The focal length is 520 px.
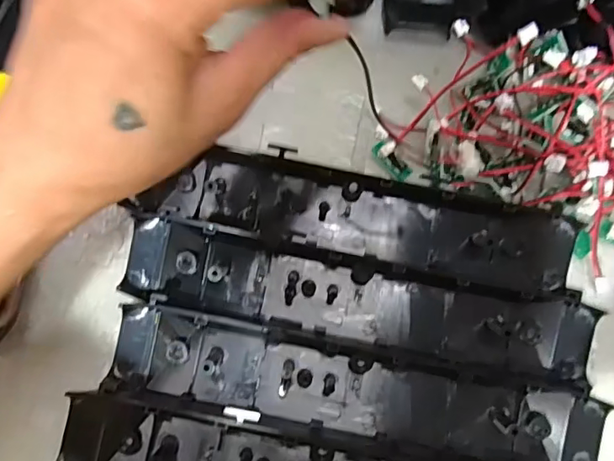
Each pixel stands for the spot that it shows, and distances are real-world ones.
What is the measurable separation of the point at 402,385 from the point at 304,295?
77 mm

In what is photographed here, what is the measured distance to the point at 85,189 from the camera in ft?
0.531

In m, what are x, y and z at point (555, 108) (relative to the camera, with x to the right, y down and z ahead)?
(0.155, -0.076, 0.324)

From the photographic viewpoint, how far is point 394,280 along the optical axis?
0.316 m

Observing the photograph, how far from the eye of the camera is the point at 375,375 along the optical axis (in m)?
0.304

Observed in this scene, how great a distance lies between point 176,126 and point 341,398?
0.652 ft

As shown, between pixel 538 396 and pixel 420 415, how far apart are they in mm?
69

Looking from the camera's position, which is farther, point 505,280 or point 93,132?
point 505,280

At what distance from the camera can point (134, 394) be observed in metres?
0.290

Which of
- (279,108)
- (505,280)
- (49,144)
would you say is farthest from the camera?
(279,108)

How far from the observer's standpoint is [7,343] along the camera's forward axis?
298mm

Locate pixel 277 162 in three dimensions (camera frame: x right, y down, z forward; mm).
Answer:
(-18, -41, 314)

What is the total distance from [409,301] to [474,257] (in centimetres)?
5.1

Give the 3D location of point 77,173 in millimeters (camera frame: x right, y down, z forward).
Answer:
(-69, -17, 156)

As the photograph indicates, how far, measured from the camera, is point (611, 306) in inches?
12.49

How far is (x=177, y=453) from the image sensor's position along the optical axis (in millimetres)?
287

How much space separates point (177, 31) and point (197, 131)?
0.118ft

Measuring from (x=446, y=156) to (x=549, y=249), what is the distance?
3.33 inches

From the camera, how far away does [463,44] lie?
36.6 centimetres

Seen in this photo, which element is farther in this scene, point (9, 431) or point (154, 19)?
point (9, 431)

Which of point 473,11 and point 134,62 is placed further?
point 473,11

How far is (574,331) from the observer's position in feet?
0.992

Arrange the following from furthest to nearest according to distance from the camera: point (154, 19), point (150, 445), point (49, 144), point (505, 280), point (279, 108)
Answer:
1. point (279, 108)
2. point (505, 280)
3. point (150, 445)
4. point (49, 144)
5. point (154, 19)
